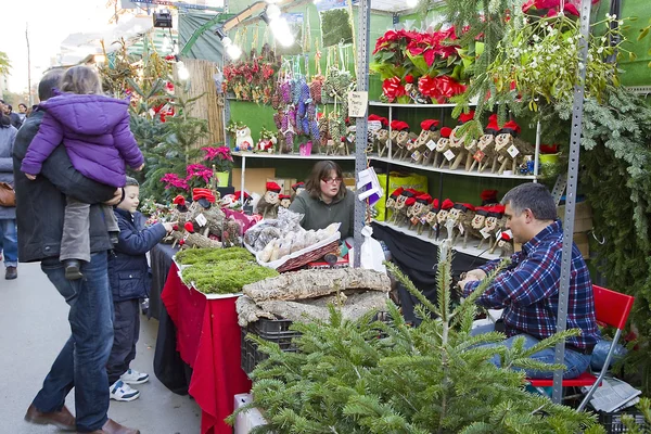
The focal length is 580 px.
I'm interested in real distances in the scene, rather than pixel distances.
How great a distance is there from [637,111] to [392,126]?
2.82 m

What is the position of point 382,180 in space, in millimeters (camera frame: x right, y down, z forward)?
(586, -374, 5965)

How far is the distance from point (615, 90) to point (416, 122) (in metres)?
3.13

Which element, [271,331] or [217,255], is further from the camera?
[217,255]

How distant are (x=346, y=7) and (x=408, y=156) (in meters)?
1.58

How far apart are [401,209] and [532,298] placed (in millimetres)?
3224

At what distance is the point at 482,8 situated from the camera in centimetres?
220

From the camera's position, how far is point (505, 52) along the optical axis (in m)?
2.31

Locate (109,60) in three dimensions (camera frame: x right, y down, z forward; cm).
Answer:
(-369, -268, 989)

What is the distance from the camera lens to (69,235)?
8.57ft

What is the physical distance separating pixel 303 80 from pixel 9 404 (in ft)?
12.2

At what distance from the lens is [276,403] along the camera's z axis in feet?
5.65

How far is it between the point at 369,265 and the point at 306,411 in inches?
61.9

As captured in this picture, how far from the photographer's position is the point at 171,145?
5.51 metres

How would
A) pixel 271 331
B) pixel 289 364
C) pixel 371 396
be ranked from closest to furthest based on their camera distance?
1. pixel 371 396
2. pixel 289 364
3. pixel 271 331

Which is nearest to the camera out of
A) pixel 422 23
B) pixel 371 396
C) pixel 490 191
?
pixel 371 396

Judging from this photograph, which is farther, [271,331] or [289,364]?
[271,331]

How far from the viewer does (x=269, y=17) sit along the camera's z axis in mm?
5438

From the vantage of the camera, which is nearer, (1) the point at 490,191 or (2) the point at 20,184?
(2) the point at 20,184

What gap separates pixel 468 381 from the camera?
138cm

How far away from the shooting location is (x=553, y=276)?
8.00 feet

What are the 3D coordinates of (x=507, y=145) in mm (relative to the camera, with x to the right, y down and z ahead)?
(1335, -522, 4258)

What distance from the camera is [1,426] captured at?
10.6 ft
